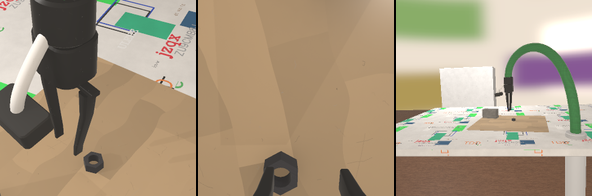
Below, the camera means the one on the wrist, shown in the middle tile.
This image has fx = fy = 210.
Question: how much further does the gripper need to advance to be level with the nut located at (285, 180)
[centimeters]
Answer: 5.5 centimeters

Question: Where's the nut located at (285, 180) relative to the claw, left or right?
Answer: left

